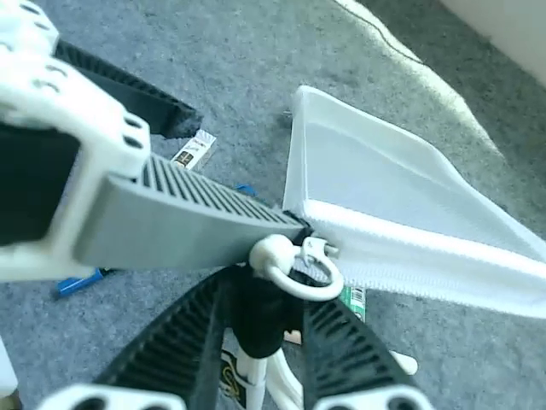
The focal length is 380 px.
The distance from the camera to point (343, 380) is 8 cm.
Point (216, 86) sits 33 cm from the camera.
Relative to the camera, point (246, 40) sits at a depth of 37 cm.
The extra depth of point (494, 42) over point (414, 243) is 26 cm.
The segment joining point (343, 380) and point (178, 393) has a length of 3 cm.
Straight-line distance, point (105, 81) to point (216, 86): 21 cm.
